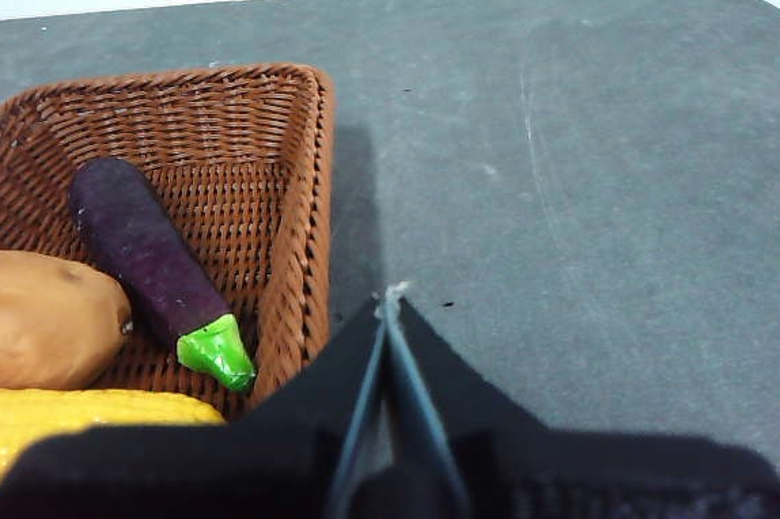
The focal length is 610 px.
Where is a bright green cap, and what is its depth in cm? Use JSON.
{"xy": [209, 349], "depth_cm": 23.5}
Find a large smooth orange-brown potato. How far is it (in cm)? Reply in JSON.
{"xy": [40, 321], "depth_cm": 21.2}
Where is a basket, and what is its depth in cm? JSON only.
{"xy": [230, 141], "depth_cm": 38.6}
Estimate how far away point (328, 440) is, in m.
0.068
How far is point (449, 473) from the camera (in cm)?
7.5
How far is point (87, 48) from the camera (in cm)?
60.8
